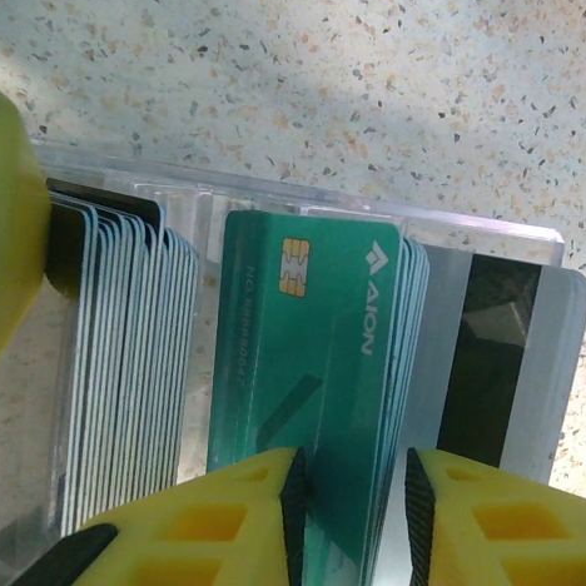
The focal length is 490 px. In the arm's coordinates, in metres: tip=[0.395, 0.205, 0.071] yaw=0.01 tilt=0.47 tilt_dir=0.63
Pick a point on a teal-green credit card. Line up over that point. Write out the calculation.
Teal-green credit card: pixel (318, 323)
Where the gripper would land: (357, 472)
Error right in the picture ≈ -0.008 m
Error up in the picture ≈ 0.030 m
Picture right, in the arm's axes = (cos(yaw), sin(yaw)) = (cos(0.01), sin(0.01)) = (1.000, 0.010)
Picture up, in the arm's axes = (-sin(yaw), cos(yaw)) = (-0.010, 1.000)
Move = error right × picture right + error up × picture up = -0.008 × (1.000, 0.010) + 0.030 × (-0.010, 1.000) = (-0.008, 0.030) m
New position = tip + move = (0.395, 0.205) + (-0.008, 0.030) = (0.387, 0.235) m
Distance to move = √((-0.008)² + 0.030²) = 0.031 m
Already lined up (within 0.02 m)? 0.031 ≥ 0.02, so no
